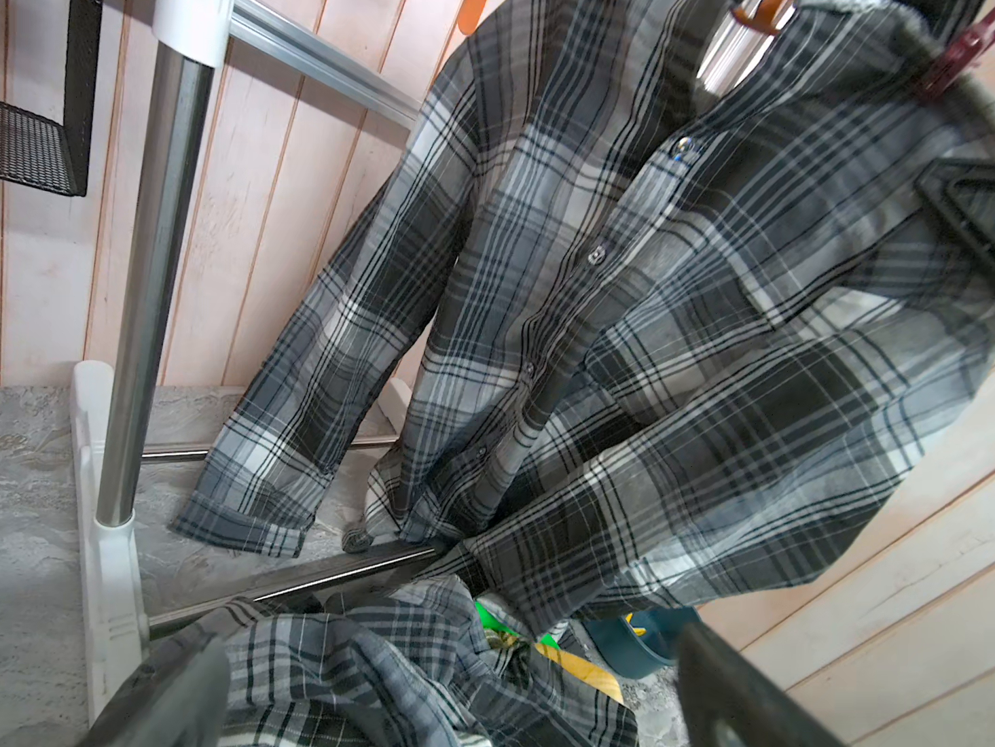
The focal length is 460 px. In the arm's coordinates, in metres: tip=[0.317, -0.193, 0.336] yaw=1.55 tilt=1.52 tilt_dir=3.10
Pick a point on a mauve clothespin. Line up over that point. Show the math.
Mauve clothespin: pixel (977, 39)
Where the gripper would land: below the image
Error right in the image ≈ 0.170 m
Error up in the image ≈ 0.209 m
Image right, in the arm's axes = (cos(yaw), sin(yaw)) = (cos(1.55), sin(1.55)) = (0.021, 1.000)
Image up, in the arm's axes = (-sin(yaw), cos(yaw)) = (-1.000, 0.021)
Move = error right · image right + error up · image up = 0.170 · (0.021, 1.000) + 0.209 · (-1.000, 0.021) = (-0.205, 0.174) m
Target = tip + move = (0.317, -0.193) + (-0.205, 0.174) = (0.112, -0.019) m
Distance to move = √((-0.205)² + 0.174²) = 0.269 m
Lined up before the move (within 0.02 m)? 0.269 ≥ 0.02, so no
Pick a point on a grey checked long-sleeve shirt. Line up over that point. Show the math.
Grey checked long-sleeve shirt: pixel (659, 323)
Where the gripper would land: below the image
Error right in the image ≈ 0.150 m
Error up in the image ≈ 0.251 m
Image right, in the arm's axes = (cos(yaw), sin(yaw)) = (cos(1.55), sin(1.55)) = (0.021, 1.000)
Image up, in the arm's axes = (-sin(yaw), cos(yaw)) = (-1.000, 0.021)
Move = error right · image right + error up · image up = 0.150 · (0.021, 1.000) + 0.251 · (-1.000, 0.021) = (-0.248, 0.155) m
Target = tip + move = (0.317, -0.193) + (-0.248, 0.155) = (0.069, -0.038) m
Distance to move = √((-0.248)² + 0.155²) = 0.292 m
Lined up before the move (within 0.02 m)? 0.292 ≥ 0.02, so no
